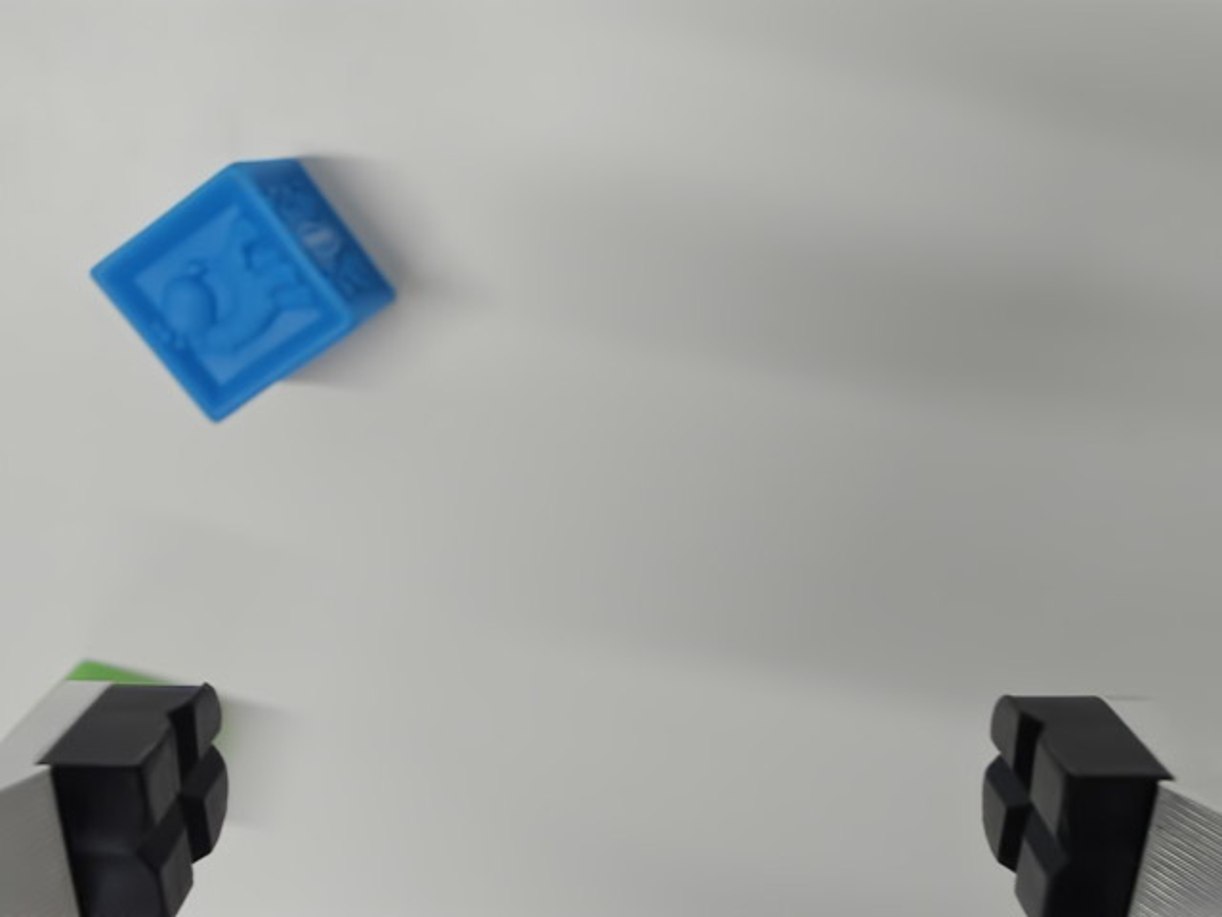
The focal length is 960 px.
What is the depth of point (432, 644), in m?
0.365
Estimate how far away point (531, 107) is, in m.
0.309
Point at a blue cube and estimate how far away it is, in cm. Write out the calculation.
Location: (249, 277)
Endpoints: (152, 350), (335, 214)
Size in the image = sqrt((335 - 152)**2 + (350 - 214)**2) = 228 px
Real size ~ 7.0 cm
Distance = focal length * real size / size in the image = 960 * 7.0 / 228 = 29.5 cm
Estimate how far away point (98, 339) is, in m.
0.330
